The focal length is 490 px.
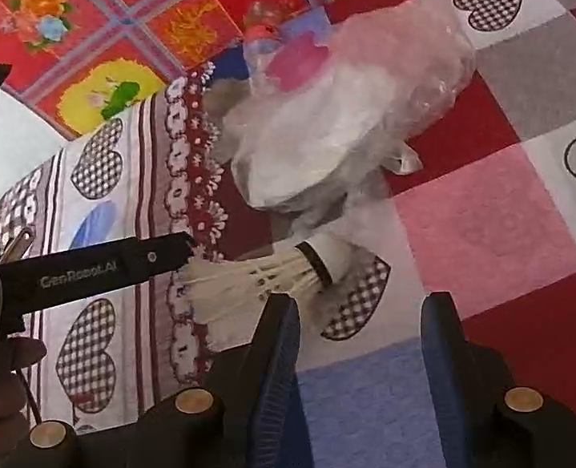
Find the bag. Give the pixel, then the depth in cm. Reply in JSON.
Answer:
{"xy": [331, 124], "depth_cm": 26.7}

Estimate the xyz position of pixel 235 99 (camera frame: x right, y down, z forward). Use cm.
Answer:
(-4.2, -10.2, 36.9)

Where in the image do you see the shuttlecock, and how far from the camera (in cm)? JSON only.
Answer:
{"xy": [267, 276], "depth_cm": 24.8}

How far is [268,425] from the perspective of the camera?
0.088 m

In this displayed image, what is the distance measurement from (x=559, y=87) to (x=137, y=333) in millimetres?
300

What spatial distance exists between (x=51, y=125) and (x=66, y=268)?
35.4cm

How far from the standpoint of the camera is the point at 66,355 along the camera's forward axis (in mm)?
343

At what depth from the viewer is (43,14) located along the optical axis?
0.350 m

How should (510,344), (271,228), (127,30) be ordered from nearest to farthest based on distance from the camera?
(510,344)
(271,228)
(127,30)

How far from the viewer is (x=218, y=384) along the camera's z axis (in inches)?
3.68

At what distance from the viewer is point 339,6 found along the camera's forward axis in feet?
1.184

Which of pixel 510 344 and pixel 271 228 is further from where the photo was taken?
pixel 271 228

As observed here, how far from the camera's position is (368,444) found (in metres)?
0.209

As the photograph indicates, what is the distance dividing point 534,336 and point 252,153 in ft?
0.666

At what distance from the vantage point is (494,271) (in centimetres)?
21.4

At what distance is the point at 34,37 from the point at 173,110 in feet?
0.483

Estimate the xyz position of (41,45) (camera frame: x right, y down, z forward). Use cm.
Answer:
(-22.4, -15.7, 37.5)

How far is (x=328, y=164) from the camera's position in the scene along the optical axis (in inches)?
10.02

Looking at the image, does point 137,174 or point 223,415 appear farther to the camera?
point 137,174
